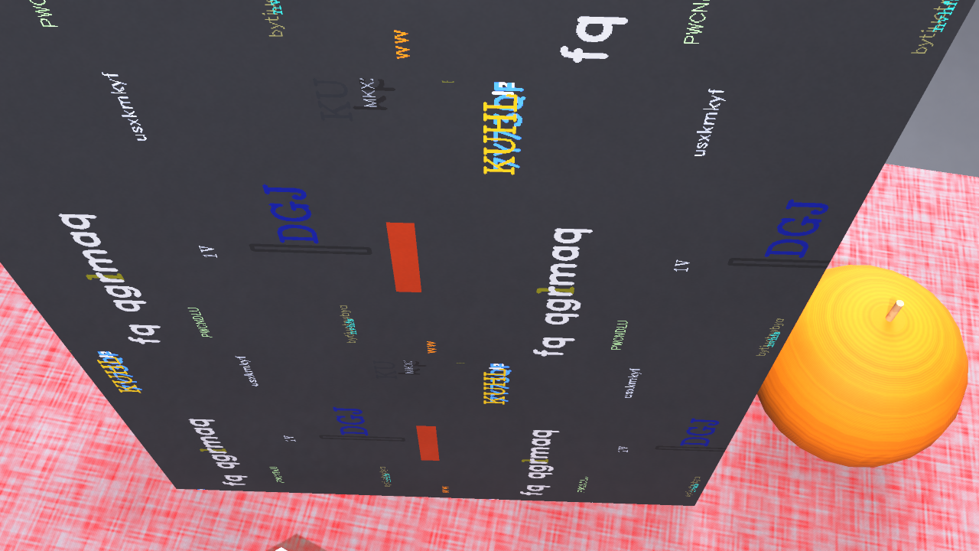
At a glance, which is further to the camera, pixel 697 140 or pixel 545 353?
pixel 545 353

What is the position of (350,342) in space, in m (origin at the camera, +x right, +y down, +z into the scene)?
(-0.038, 0.018, 0.257)

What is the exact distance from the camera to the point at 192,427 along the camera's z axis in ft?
1.015

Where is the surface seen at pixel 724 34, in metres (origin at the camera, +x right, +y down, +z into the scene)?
(0.040, -0.041, 0.161)

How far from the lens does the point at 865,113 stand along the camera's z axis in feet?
0.576

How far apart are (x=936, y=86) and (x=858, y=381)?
49.56 inches

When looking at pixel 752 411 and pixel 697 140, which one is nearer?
pixel 697 140

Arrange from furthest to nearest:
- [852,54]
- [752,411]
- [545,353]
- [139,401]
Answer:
[752,411] > [139,401] > [545,353] > [852,54]

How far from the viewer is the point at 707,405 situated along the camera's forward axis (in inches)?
11.15

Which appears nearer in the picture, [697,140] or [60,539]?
[697,140]

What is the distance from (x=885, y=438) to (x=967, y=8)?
203 mm

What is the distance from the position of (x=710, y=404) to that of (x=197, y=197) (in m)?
0.160

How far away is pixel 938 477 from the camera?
36.4 centimetres

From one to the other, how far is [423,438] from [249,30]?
0.579ft

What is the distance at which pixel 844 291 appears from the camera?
1.090 feet

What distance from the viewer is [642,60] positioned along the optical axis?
0.166 meters

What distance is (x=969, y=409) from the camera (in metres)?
0.380

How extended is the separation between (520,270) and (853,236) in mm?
254

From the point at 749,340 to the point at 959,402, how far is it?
0.412 feet

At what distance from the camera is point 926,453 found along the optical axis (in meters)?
0.370

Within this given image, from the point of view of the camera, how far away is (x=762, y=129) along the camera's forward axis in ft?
0.591

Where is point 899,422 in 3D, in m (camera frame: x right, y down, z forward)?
(0.137, 0.049, 0.319)

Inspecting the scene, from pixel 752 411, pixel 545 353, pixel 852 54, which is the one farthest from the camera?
pixel 752 411
